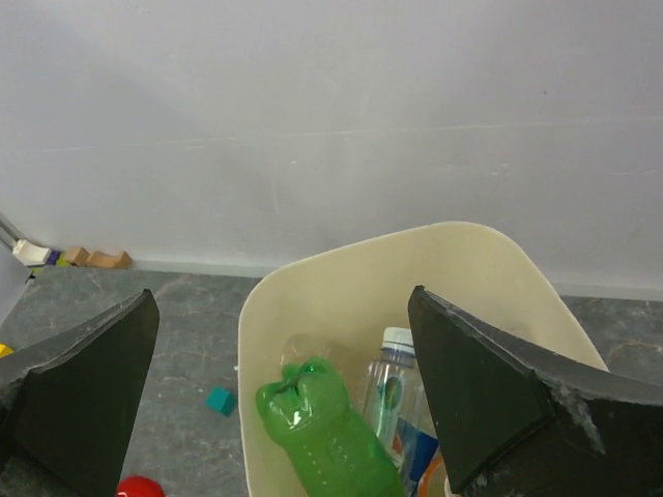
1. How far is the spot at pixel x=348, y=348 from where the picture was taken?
409 millimeters
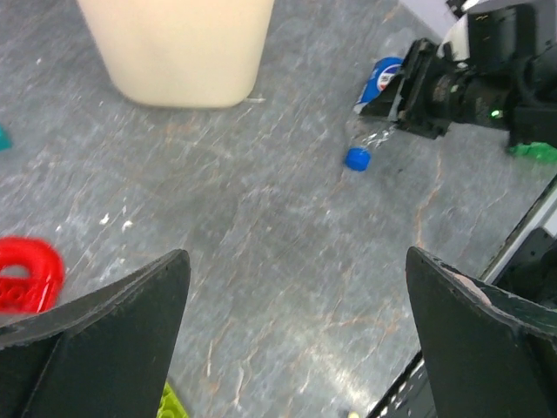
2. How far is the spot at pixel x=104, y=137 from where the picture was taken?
464 millimeters
